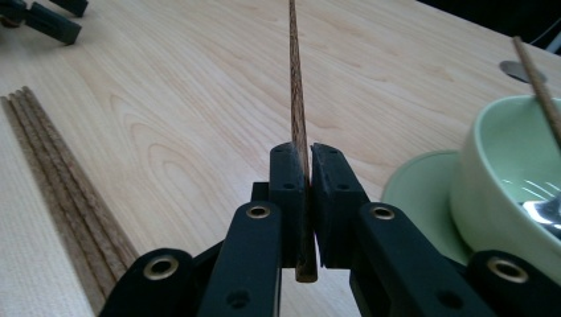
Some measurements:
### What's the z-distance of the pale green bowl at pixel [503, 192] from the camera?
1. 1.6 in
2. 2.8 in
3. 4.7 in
3.

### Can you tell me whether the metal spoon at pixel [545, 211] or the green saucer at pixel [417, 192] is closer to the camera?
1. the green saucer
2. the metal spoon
2.

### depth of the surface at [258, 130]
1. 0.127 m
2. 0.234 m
2.

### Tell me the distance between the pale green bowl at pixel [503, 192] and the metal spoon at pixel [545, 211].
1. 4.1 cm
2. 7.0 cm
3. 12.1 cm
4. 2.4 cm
2.

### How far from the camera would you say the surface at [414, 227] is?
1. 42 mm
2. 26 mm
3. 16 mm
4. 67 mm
4.

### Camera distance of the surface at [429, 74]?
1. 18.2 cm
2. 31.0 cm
2.

